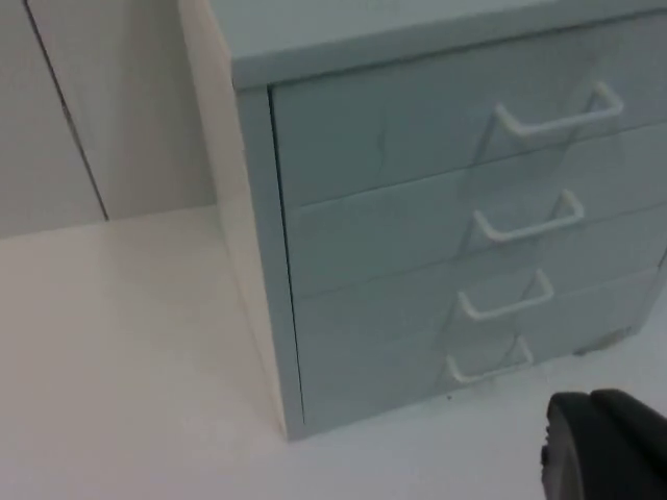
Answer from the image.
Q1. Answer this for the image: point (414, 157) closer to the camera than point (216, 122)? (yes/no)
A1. yes

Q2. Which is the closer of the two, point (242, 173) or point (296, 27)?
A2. point (296, 27)

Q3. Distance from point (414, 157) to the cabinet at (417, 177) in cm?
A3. 1.6 cm

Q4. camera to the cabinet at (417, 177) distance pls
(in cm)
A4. 37.0 cm

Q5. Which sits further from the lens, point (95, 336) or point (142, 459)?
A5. point (95, 336)

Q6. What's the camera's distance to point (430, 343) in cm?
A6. 50.3 cm

